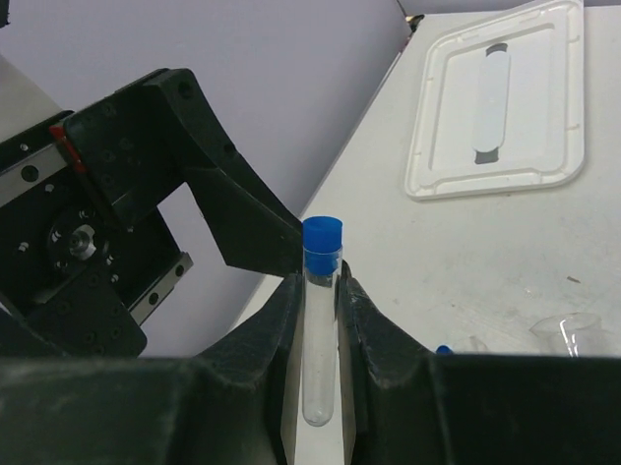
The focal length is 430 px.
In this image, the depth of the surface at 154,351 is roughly 65.7 centimetres.
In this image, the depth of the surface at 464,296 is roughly 47.0 centimetres.
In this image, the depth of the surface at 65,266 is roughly 17.2 centimetres.
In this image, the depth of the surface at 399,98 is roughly 67.6 centimetres.
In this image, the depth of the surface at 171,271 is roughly 21.8 centimetres.
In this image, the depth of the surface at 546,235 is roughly 44.3 centimetres.
